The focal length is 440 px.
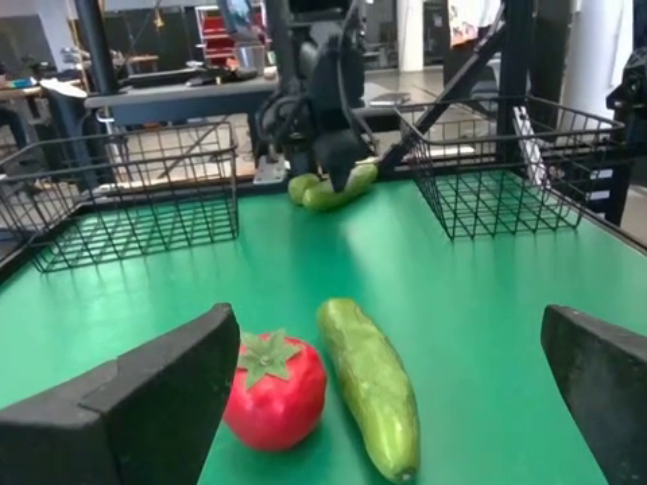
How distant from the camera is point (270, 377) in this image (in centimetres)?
26.0

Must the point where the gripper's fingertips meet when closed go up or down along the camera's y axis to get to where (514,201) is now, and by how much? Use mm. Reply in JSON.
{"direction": "up", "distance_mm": 81}

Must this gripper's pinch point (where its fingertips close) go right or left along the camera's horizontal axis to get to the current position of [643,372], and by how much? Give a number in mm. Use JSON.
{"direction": "right", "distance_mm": 37}

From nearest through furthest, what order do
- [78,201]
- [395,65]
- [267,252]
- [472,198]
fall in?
1. [267,252]
2. [472,198]
3. [78,201]
4. [395,65]

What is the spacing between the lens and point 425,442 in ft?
0.876

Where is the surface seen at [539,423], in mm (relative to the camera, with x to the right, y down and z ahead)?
(139, 116, 268)

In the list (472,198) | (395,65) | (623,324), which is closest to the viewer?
(623,324)

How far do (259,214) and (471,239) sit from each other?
31.8cm

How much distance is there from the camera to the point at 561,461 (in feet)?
0.795

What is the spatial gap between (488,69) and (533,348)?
563 millimetres

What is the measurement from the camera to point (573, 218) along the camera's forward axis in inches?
21.89

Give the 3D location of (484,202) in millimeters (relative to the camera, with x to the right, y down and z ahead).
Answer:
(237, -59, 627)

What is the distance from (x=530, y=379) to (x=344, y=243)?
0.297 metres

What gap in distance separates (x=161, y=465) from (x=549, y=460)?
0.250 meters

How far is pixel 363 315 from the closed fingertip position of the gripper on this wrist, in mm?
227

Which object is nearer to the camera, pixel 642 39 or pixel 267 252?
pixel 267 252

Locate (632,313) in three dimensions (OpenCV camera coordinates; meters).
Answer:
(0.273, 0.062, 0.363)

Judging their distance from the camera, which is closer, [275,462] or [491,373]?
[275,462]

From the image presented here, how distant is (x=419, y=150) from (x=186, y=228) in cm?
41.2

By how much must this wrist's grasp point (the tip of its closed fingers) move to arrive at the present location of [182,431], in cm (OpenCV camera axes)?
(-4.3, 1.4, -2.8)

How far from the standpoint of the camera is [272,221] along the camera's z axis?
647mm

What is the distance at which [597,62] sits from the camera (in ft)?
10.211

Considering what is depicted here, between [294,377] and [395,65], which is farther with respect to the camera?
[395,65]

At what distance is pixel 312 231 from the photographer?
59.7 cm

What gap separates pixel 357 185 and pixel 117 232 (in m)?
0.363

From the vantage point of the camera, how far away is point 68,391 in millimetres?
66

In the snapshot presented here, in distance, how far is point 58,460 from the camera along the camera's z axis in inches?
2.06
